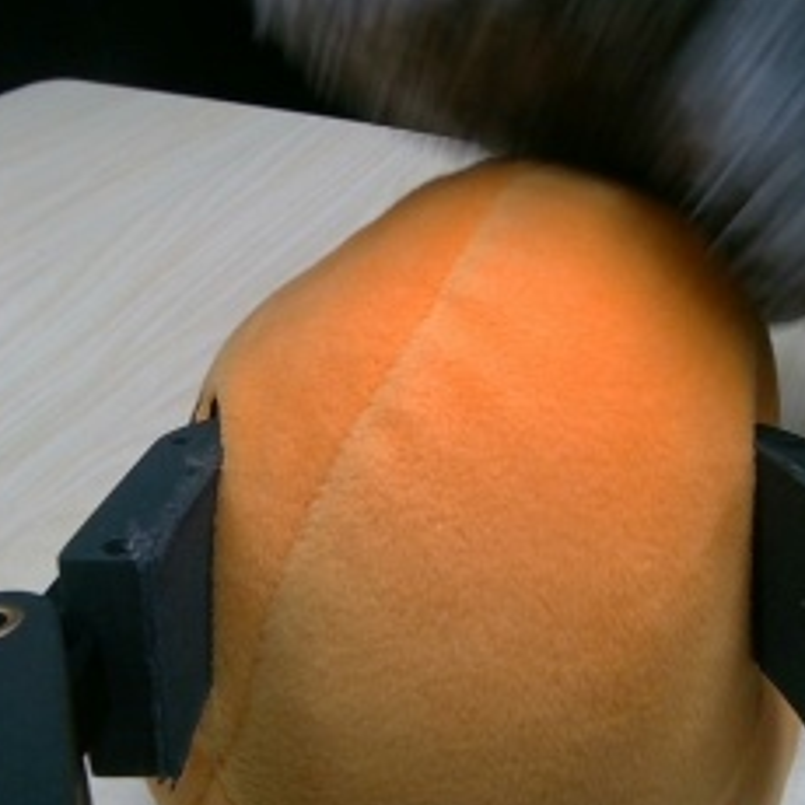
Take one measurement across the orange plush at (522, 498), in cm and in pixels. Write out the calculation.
Actual span ≈ 5.9 cm
Endpoints: (222, 498), (750, 498)
Span in pixels = 750 - 222 = 528 px
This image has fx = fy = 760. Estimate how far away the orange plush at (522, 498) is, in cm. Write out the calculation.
Distance = focal length * actual span / span in pixels = 760 * 5.9 / 528 = 8.5 cm
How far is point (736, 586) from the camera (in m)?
0.08
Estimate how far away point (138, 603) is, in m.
0.07
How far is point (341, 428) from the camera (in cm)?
7.8
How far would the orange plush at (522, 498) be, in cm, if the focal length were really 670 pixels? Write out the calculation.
Distance = focal length * actual span / span in pixels = 670 * 5.9 / 528 = 7.5 cm
